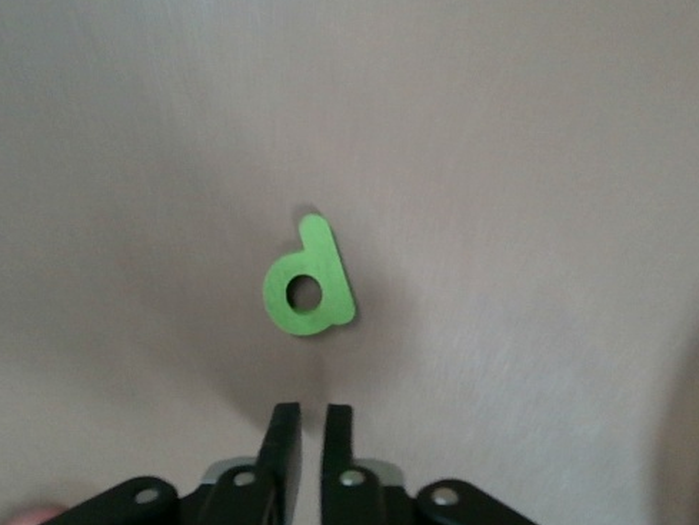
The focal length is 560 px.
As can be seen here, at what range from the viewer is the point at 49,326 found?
162 millimetres

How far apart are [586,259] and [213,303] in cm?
11.1

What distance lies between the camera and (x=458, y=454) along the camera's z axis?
17.3cm

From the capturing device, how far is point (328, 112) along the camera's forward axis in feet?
0.508

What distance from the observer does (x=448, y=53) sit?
0.154m

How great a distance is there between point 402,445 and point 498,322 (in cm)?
4.8

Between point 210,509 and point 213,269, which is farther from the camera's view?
point 213,269

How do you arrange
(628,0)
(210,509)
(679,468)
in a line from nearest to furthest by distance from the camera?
1. (210,509)
2. (628,0)
3. (679,468)

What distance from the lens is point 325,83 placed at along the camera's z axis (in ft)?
0.504

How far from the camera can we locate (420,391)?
6.67 inches

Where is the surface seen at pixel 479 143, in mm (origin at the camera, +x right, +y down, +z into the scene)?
(37, -34, 158)

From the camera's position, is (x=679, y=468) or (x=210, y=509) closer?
(x=210, y=509)

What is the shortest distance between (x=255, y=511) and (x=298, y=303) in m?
0.067

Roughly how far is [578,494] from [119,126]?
17.8 cm

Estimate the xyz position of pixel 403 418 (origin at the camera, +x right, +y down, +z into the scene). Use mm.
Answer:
(17, 48, 170)

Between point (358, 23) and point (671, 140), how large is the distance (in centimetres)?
9.7

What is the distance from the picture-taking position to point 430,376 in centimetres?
16.9

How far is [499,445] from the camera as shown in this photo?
0.173 metres

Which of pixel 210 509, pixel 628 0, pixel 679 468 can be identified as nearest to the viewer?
pixel 210 509

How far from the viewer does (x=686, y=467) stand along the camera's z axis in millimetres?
177

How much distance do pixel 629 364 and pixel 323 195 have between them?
0.107 metres

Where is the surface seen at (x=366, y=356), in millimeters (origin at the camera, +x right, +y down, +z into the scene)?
(5, 28, 167)

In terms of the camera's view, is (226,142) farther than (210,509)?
Yes
